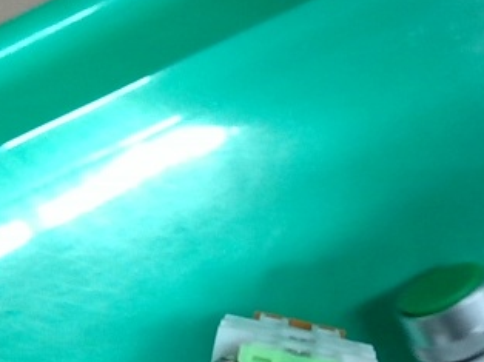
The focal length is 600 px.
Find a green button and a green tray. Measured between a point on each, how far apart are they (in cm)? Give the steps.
Green button: pixel (441, 287), depth ≈ 16.0 cm
Green tray: pixel (387, 74), depth ≈ 16.1 cm
Offset across the image ≈ 5.9 cm
Depth offset = 16.1 - 16.0 = 0.1 cm
Straight-line distance = √(offset across the image² + depth offset²) = √(5.9² + 0.1²) = 5.9 cm
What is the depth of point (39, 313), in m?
0.174
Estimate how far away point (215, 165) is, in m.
0.165
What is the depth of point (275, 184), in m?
0.167
